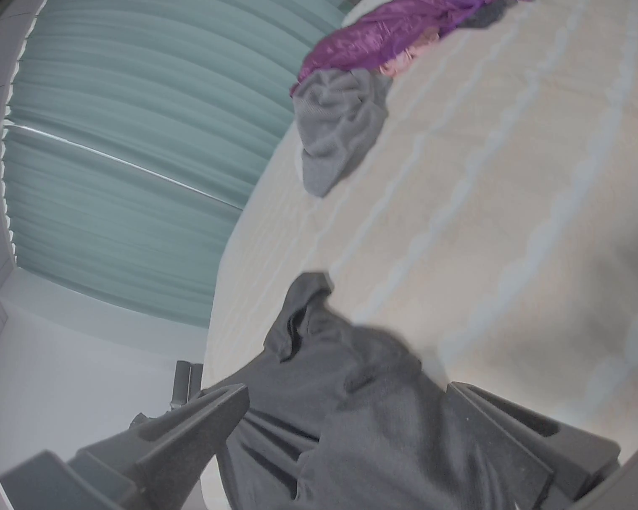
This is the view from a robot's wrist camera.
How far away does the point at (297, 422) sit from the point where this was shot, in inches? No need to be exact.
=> 8 in.
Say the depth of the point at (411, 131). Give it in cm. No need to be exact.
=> 23 cm.
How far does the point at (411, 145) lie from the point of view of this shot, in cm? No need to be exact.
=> 22 cm.
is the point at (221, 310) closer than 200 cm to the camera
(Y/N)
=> Y.
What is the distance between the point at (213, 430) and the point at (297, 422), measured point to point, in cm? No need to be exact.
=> 18 cm.
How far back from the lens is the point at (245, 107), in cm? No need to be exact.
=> 123 cm.
